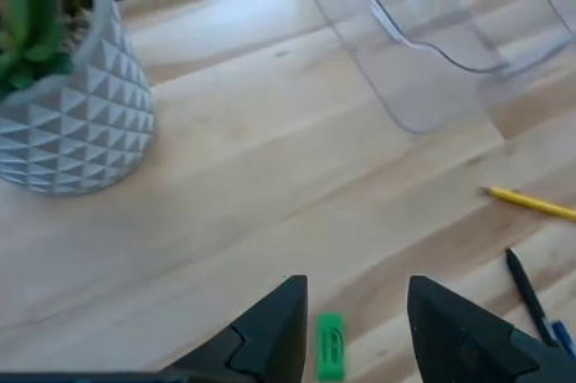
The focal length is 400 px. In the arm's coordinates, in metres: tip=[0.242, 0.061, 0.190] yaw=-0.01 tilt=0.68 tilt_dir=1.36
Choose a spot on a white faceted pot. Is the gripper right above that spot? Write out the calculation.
White faceted pot: pixel (61, 140)
Spot straight below the gripper: (300, 336)
Offset right in the image ≈ -0.149 m
Offset up in the image ≈ 0.105 m
Image right, in the arm's axes = (cos(yaw), sin(yaw)) = (cos(-0.01), sin(-0.01)) = (1.000, -0.010)
Image up, in the arm's axes = (-sin(yaw), cos(yaw)) = (0.010, 1.000)
Move = offset right · image right + offset up · image up = -0.149 · (1.000, -0.010) + 0.105 · (0.010, 1.000) = (-0.148, 0.106) m
Target = tip + move = (0.242, 0.061) + (-0.148, 0.106) = (0.094, 0.167) m
Length of the move = √((-0.148)² + 0.106²) = 0.182 m
Lined up (within 0.02 m)? 0.182 ≥ 0.02, so no
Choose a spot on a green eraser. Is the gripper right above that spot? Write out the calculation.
Green eraser: pixel (329, 320)
Spot straight below the gripper: (300, 336)
Offset right in the image ≈ 0.021 m
Offset up in the image ≈ 0.011 m
Image right, in the arm's axes = (cos(yaw), sin(yaw)) = (cos(-0.01), sin(-0.01)) = (1.000, -0.010)
Image up, in the arm's axes = (-sin(yaw), cos(yaw)) = (0.010, 1.000)
Move = offset right · image right + offset up · image up = 0.021 · (1.000, -0.010) + 0.011 · (0.010, 1.000) = (0.021, 0.011) m
Target = tip + move = (0.242, 0.061) + (0.021, 0.011) = (0.263, 0.072) m
Length of the move = √(0.021² + 0.011²) = 0.024 m
Lined up (within 0.02 m)? 0.024 ≥ 0.02, so no
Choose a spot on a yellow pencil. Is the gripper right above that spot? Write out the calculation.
Yellow pencil: pixel (503, 193)
Spot straight below the gripper: (300, 336)
Offset right in the image ≈ 0.178 m
Offset up in the image ≈ 0.123 m
Image right, in the arm's axes = (cos(yaw), sin(yaw)) = (cos(-0.01), sin(-0.01)) = (1.000, -0.010)
Image up, in the arm's axes = (-sin(yaw), cos(yaw)) = (0.010, 1.000)
Move = offset right · image right + offset up · image up = 0.178 · (1.000, -0.010) + 0.123 · (0.010, 1.000) = (0.179, 0.121) m
Target = tip + move = (0.242, 0.061) + (0.179, 0.121) = (0.421, 0.182) m
Length of the move = √(0.179² + 0.121²) = 0.216 m
Lined up (within 0.02 m)? 0.216 ≥ 0.02, so no
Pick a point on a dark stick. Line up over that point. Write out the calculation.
Dark stick: pixel (514, 264)
Spot straight below the gripper: (300, 336)
Offset right in the image ≈ 0.179 m
Offset up in the image ≈ 0.059 m
Image right, in the arm's axes = (cos(yaw), sin(yaw)) = (cos(-0.01), sin(-0.01)) = (1.000, -0.010)
Image up, in the arm's axes = (-sin(yaw), cos(yaw)) = (0.010, 1.000)
Move = offset right · image right + offset up · image up = 0.179 · (1.000, -0.010) + 0.059 · (0.010, 1.000) = (0.180, 0.057) m
Target = tip + move = (0.242, 0.061) + (0.180, 0.057) = (0.422, 0.118) m
Length of the move = √(0.180² + 0.057²) = 0.189 m
Already lined up (within 0.02 m)? 0.189 ≥ 0.02, so no
